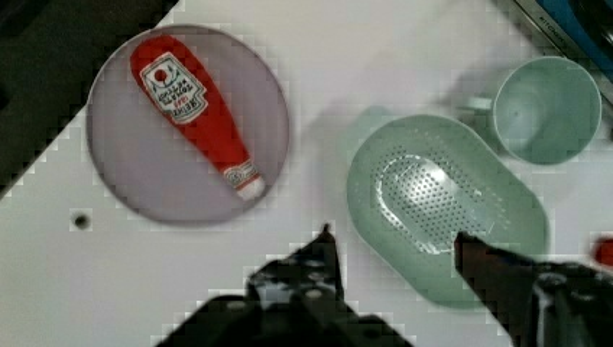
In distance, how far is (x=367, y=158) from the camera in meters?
0.528

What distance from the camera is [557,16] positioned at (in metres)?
0.529

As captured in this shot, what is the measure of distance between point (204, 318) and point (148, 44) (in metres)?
0.455

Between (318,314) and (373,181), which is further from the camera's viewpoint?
(373,181)

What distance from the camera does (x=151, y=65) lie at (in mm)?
484

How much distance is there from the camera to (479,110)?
537mm

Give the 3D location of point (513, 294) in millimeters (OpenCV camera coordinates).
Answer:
(62, 39, 137)

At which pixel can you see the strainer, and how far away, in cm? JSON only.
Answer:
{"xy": [444, 207], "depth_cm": 54.4}

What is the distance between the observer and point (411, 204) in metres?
0.545

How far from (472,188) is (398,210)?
9.1 centimetres

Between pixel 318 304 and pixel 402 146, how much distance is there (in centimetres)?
44.9

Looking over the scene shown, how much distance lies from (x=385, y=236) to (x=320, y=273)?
424 millimetres

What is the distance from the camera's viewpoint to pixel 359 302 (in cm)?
54.5

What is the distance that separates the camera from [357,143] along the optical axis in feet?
1.782

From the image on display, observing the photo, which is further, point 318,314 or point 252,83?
point 252,83

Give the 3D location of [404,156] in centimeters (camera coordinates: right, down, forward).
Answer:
(11.0, -1.4, 54.3)

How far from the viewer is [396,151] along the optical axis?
53.9 cm
